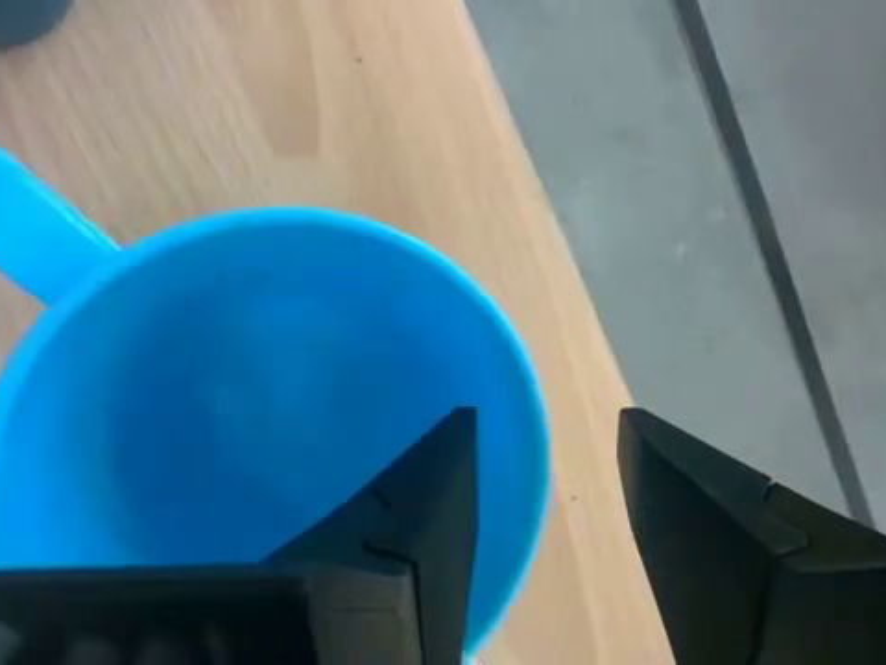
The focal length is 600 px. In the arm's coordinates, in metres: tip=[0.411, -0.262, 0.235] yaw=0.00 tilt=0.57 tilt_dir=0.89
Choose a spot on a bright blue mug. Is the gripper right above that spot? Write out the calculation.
Bright blue mug: at (235, 407)
Spot straight below the gripper: (538, 429)
Gap right in the picture: about -0.058 m
Gap up in the picture: about 0.003 m
Picture right, in the arm's axes = (cos(yaw), sin(yaw)) = (cos(0.00), sin(0.00)) = (1.000, 0.000)
Picture up, in the arm's axes = (-sin(yaw), cos(yaw)) = (0.000, 1.000)
Move = gap right * picture right + gap up * picture up = -0.058 * (1.000, 0.000) + 0.003 * (0.000, 1.000) = (-0.058, 0.003) m
Target = tip + move = (0.411, -0.262) + (-0.058, 0.003) = (0.353, -0.259) m
Distance to move = sqrt((-0.058)^2 + 0.003^2) = 0.058 m
Lined up (within 0.02 m)? 0.058 >= 0.02, so no
